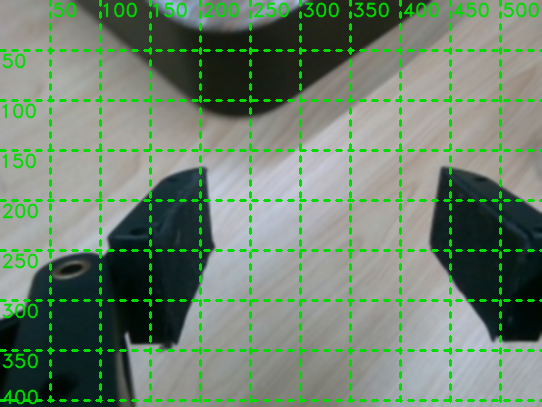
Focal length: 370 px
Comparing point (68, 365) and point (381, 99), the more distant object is point (381, 99).
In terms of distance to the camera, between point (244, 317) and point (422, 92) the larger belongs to point (422, 92).
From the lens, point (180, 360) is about 6.7 inches away.
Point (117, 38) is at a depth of 11.3 inches.
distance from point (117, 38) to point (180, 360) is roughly 9.5 inches
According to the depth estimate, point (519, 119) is 9.0 inches from the camera.
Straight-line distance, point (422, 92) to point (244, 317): 7.4 inches.
